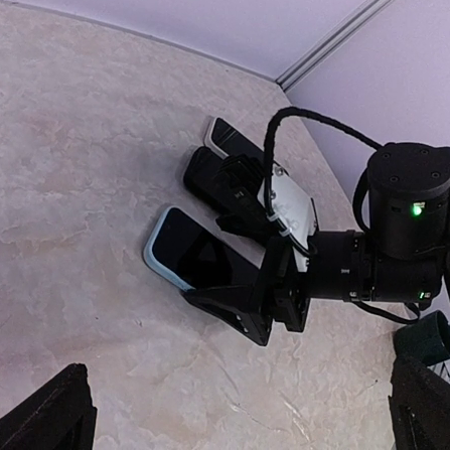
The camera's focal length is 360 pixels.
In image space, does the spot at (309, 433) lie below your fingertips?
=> yes
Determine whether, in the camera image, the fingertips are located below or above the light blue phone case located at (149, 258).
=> below
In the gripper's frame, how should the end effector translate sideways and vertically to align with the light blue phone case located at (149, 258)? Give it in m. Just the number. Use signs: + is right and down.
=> -0.08, 0.08
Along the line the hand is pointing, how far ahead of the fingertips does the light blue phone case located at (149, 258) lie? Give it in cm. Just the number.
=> 19
